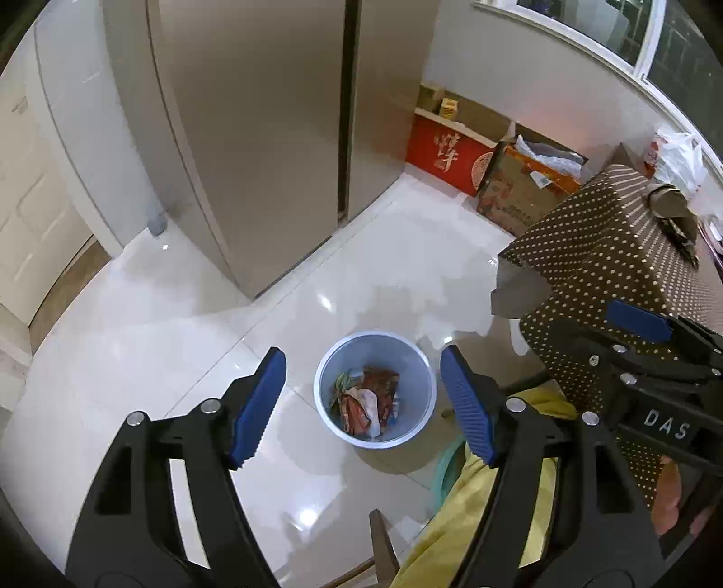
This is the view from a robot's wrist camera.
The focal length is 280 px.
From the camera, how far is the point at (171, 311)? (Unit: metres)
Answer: It's roughly 0.822 meters from the lens.
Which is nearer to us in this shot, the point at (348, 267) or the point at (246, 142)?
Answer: Should be the point at (246, 142).
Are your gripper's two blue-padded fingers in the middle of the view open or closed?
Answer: Open
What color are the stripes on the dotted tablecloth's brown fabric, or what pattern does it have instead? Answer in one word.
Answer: Dots
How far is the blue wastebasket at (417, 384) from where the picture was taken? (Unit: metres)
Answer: It's about 0.590 meters away.
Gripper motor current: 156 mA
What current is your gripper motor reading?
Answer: Your gripper motor current reads 156 mA.
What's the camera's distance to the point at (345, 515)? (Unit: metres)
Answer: Roughly 0.551 meters.
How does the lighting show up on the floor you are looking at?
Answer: The room is brightly lit, and the glossy floor shows bright reflections.
